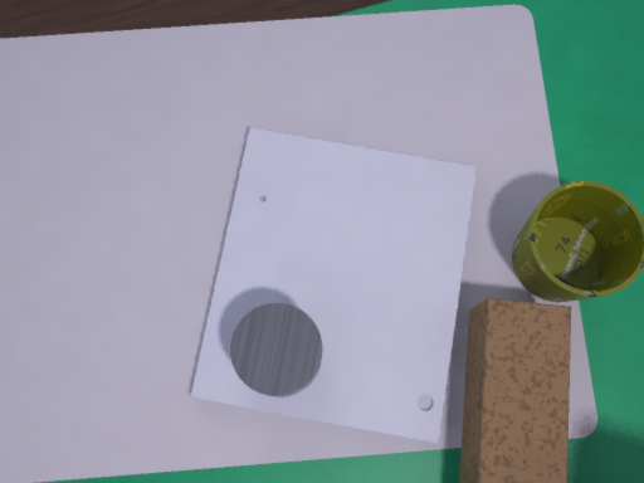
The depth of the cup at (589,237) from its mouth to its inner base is 5.2 centimeters.
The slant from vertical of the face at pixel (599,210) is 5°.
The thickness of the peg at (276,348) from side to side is 5.1 centimeters.
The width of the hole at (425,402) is 1.0 centimeters.
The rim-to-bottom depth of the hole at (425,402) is 0.4 centimeters.
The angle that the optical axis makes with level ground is 77°.
